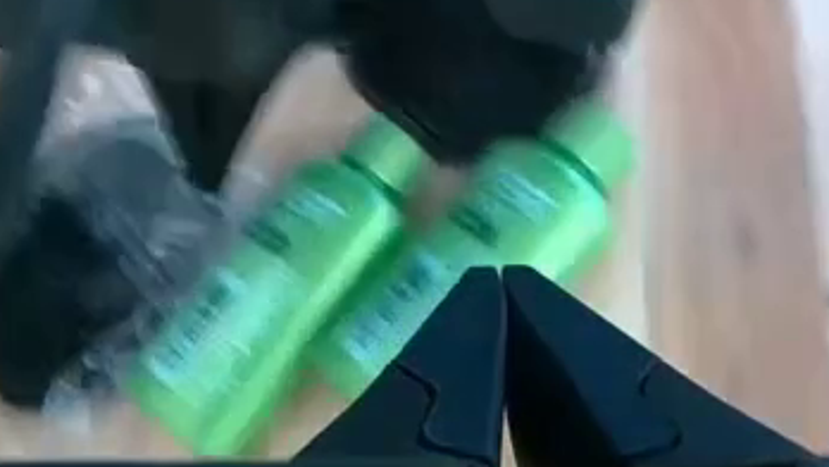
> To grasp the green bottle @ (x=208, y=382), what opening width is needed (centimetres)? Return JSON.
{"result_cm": 3.1}
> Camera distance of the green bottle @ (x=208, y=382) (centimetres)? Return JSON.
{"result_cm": 18.9}
